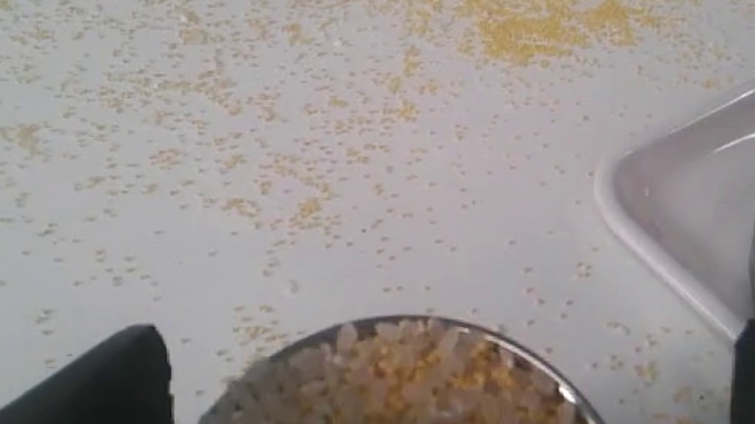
How far forward of the tool tip is the white tray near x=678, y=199, along the tool axis? Round it. -> Still 0.14 m.
Does the white tray appear on the left or right relative to the tool tip? -> The answer is right.
